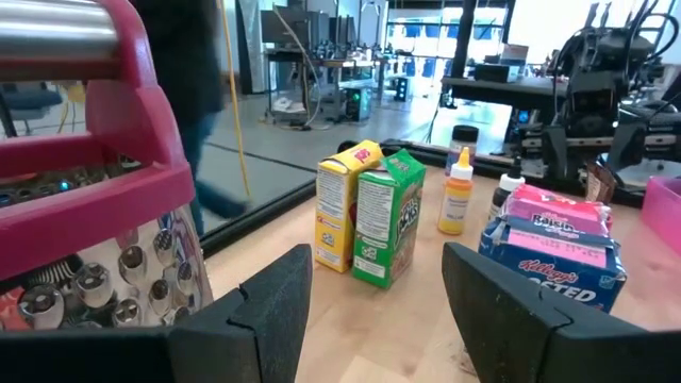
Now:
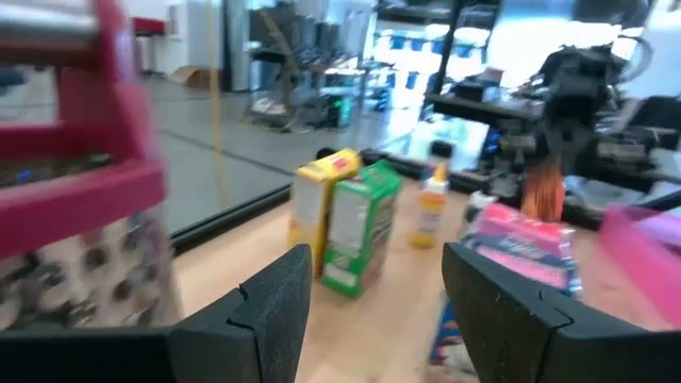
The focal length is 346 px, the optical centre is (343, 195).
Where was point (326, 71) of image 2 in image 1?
[342, 65]
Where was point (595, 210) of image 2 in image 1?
[634, 185]
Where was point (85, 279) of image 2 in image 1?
[124, 279]
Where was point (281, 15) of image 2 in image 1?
[293, 13]
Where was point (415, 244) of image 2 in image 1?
[444, 231]
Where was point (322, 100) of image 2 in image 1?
[341, 94]
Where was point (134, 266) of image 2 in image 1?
[169, 265]
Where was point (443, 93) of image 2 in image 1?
[465, 76]
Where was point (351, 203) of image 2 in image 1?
[375, 194]
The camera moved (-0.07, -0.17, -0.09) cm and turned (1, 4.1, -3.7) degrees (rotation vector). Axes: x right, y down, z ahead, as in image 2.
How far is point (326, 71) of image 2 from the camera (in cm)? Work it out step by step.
Same point in image 1: (342, 65)
Lens distortion: small
With the camera's turn undone = (342, 65) rotated by (-1, -4.1, 3.7) degrees = (325, 71)
Disparity in x = 325 - 326 = -1 px, too small to triangulate
Estimated depth ~ 531.3 cm
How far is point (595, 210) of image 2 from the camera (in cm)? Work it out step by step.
Same point in image 1: (634, 185)
Lens distortion: small
With the camera's turn undone = (634, 185) rotated by (-1, -4.1, 3.7) degrees = (594, 208)
Disparity in y = 208 - 210 = -2 px, too small to triangulate
Estimated depth ~ 65.8 cm
